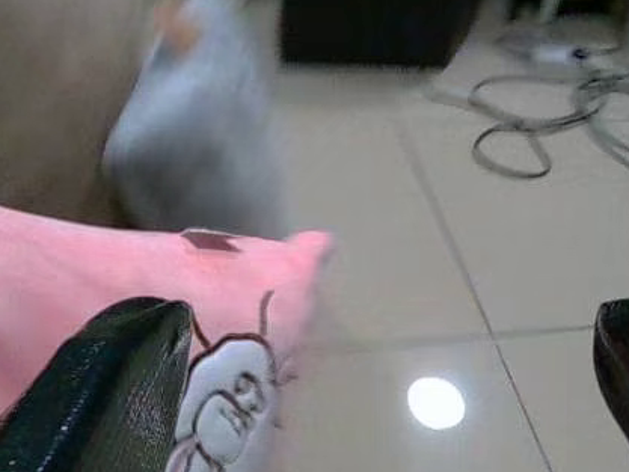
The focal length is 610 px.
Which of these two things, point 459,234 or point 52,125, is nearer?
point 52,125

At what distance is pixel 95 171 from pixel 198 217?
9.3cm

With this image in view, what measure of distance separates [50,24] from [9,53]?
0.211 feet

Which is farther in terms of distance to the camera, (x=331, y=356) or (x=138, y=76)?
(x=331, y=356)

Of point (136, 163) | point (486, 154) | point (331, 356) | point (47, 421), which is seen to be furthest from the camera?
point (486, 154)

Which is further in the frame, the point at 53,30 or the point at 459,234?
the point at 459,234

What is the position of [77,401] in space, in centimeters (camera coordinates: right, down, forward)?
(-2.6, 1.8, 6.7)

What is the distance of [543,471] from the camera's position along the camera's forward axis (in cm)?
67.8

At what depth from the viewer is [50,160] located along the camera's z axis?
1.606ft

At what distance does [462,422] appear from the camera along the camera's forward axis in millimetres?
724

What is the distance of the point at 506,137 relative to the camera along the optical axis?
1.197 m

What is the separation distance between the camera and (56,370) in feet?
0.234

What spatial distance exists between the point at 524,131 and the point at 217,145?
849 mm

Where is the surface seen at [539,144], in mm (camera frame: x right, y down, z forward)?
(438, -179, 1186)

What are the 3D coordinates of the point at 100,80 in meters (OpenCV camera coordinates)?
(-0.188, -0.135, 0.555)

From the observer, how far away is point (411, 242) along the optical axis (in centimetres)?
95.1

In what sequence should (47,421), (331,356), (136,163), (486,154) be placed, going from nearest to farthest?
(47,421)
(136,163)
(331,356)
(486,154)

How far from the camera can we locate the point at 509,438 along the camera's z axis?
0.710 meters

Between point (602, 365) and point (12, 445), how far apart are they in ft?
0.290

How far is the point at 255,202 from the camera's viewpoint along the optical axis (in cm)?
61.7

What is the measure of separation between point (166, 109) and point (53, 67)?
109mm

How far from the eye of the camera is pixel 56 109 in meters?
0.507

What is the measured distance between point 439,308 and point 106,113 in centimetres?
51.6
